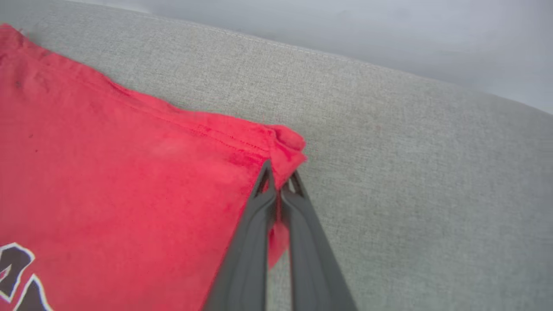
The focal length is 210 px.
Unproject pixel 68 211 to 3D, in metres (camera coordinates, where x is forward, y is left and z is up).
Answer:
(0.174, 0.179, -0.050)

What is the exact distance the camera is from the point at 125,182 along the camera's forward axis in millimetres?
181

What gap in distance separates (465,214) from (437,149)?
0.211ft

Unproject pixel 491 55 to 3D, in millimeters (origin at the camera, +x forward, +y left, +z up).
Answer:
(282, -307, 140)

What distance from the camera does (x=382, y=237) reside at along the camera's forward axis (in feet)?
0.58

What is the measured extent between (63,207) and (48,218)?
16 mm

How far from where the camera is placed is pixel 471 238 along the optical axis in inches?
7.07

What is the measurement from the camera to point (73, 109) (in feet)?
0.66

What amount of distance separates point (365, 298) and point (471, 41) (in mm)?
348

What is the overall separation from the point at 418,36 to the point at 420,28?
0.01 m

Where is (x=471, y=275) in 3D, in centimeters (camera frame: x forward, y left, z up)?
(17.1, -16.8, -10.5)

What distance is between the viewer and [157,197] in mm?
179

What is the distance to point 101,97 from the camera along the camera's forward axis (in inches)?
8.24

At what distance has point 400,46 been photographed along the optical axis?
1.025 feet

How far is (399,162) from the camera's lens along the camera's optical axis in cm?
19.6

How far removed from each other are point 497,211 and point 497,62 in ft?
0.80

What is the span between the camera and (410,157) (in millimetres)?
198

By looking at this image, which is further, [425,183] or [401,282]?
[425,183]

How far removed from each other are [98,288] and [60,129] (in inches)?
5.90

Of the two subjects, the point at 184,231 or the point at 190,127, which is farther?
the point at 190,127
